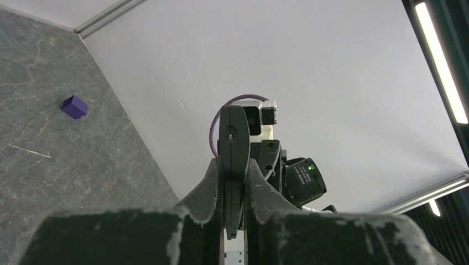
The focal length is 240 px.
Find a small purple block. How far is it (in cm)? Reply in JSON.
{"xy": [73, 107], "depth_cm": 52.8}
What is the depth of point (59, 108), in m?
0.522
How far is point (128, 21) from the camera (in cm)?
76.3
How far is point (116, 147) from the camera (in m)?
0.645
